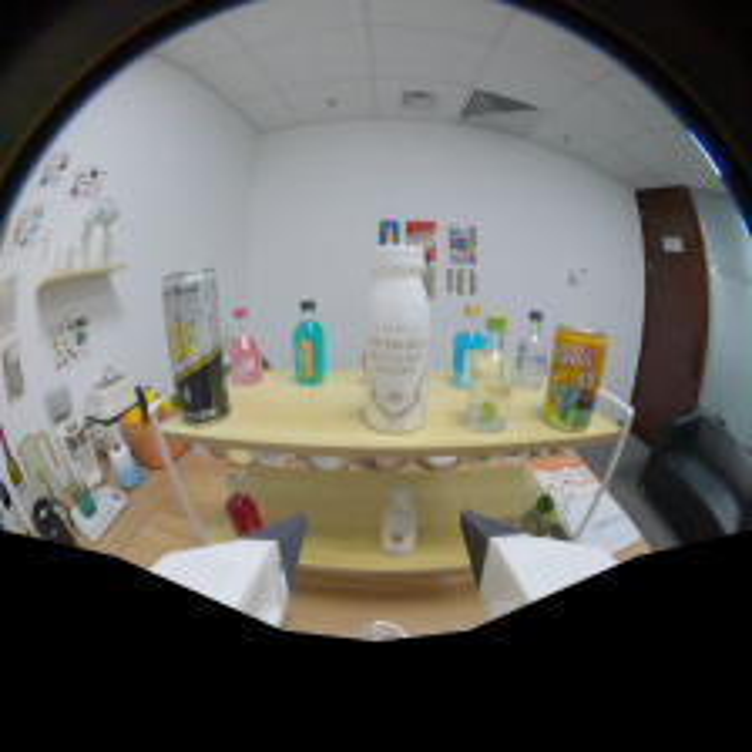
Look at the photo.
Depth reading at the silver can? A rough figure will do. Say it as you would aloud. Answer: twenty centimetres
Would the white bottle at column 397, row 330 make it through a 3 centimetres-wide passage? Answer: no
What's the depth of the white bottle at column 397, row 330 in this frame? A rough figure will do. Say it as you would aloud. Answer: twenty-one centimetres
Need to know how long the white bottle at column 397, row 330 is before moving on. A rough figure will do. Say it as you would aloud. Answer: fifteen centimetres
